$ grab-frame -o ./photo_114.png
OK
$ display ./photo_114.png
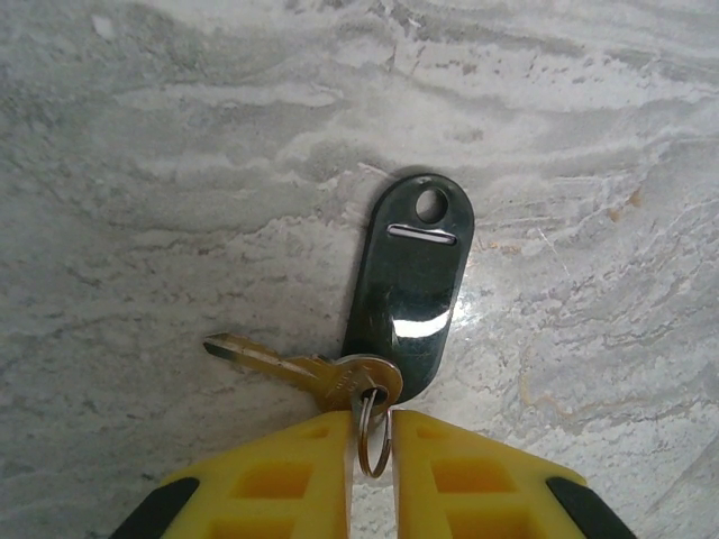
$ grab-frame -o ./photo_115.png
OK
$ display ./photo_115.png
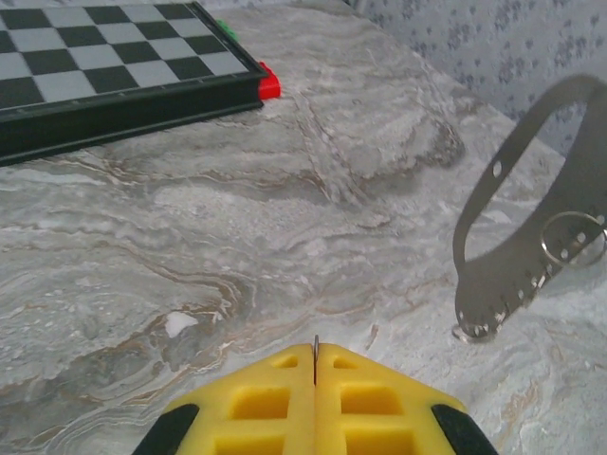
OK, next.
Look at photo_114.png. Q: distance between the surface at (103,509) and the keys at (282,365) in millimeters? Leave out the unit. 41
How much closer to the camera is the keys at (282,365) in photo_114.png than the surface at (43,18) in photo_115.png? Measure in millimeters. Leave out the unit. 300
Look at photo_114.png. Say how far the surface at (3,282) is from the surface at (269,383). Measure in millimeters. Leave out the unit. 45
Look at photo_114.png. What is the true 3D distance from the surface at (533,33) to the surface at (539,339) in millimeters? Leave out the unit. 69
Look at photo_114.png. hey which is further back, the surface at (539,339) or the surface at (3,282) surface at (539,339)
